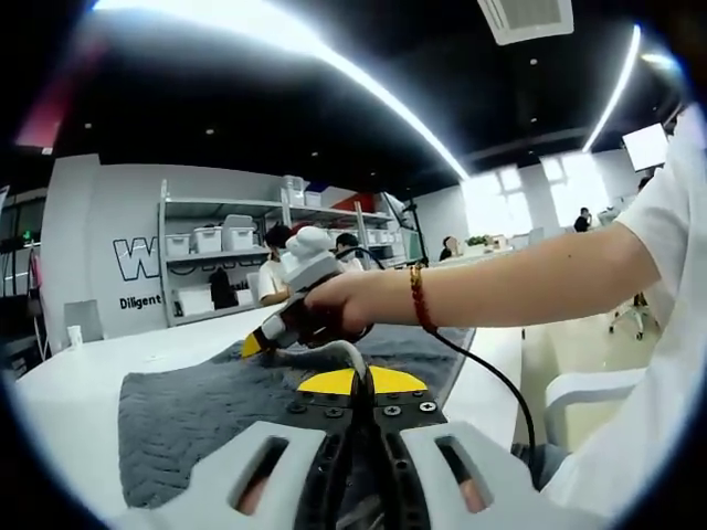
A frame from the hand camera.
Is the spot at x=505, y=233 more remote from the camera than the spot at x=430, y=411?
yes
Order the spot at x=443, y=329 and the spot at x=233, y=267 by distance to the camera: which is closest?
the spot at x=443, y=329
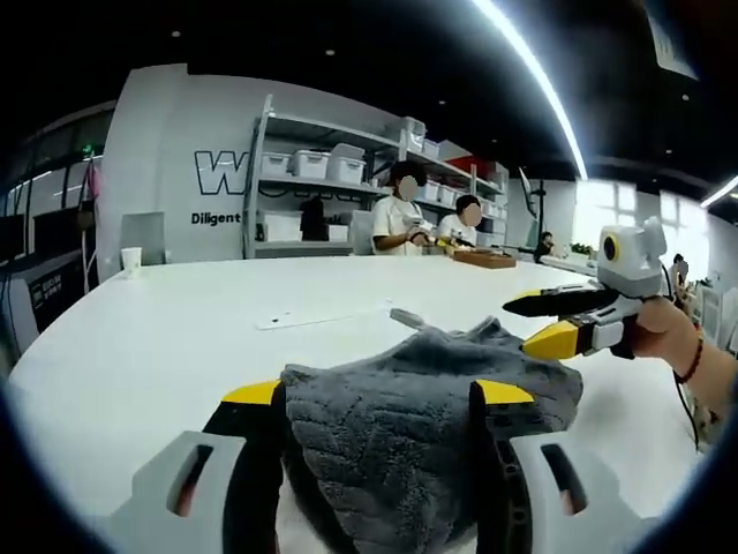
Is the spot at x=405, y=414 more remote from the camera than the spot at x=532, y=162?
no
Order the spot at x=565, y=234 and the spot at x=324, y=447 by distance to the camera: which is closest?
the spot at x=324, y=447
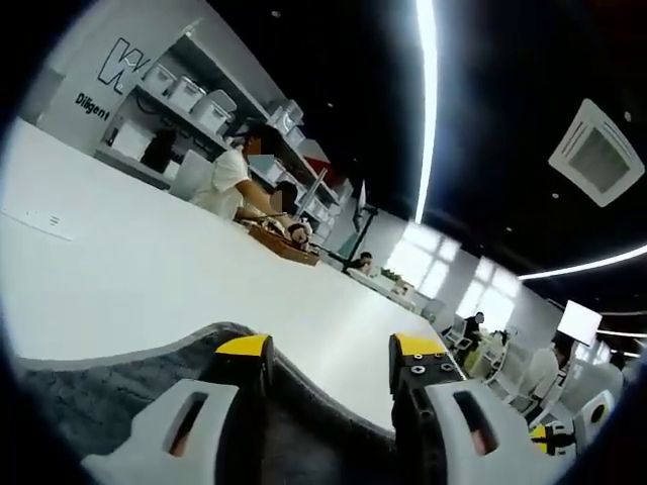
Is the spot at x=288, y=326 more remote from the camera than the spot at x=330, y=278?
no
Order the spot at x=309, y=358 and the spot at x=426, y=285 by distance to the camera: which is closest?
the spot at x=309, y=358
